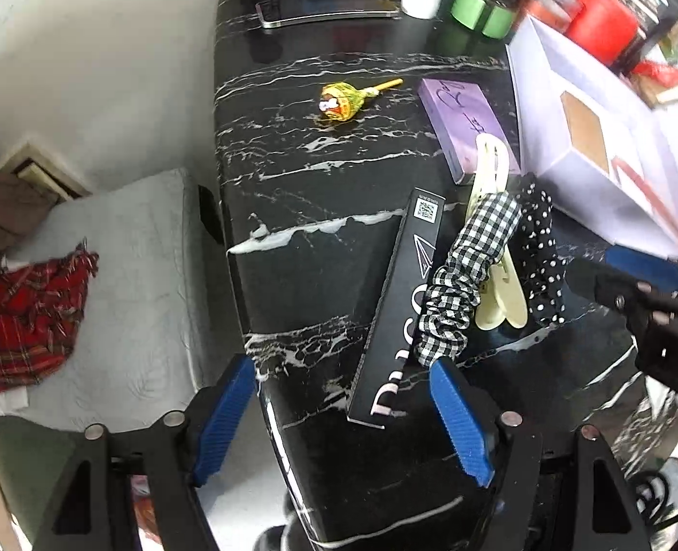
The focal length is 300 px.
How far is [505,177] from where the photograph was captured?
0.477 feet

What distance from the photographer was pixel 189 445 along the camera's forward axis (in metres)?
0.06

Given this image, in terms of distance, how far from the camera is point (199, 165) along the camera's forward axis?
61.6 centimetres

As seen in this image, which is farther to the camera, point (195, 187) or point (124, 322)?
point (195, 187)

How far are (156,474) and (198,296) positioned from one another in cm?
45.5

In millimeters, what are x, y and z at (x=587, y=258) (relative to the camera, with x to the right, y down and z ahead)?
(194, -14, 172)

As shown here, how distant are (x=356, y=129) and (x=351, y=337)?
132 millimetres

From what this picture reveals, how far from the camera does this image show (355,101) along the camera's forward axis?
0.16 meters

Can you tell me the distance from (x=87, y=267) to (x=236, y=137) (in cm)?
47.9

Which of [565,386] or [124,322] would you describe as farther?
[124,322]

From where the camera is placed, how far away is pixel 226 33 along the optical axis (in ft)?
0.68

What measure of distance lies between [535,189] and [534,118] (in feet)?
0.23

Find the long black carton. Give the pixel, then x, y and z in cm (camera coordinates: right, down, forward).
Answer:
(402, 305), at (2.8, 1.4, 13.1)

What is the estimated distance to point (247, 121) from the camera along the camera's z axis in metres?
0.18

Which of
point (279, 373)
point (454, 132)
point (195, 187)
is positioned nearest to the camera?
point (279, 373)

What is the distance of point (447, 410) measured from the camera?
9.3cm

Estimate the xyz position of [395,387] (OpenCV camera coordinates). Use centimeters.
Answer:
(2.5, 4.9, 12.3)

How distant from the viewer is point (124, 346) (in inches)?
15.72
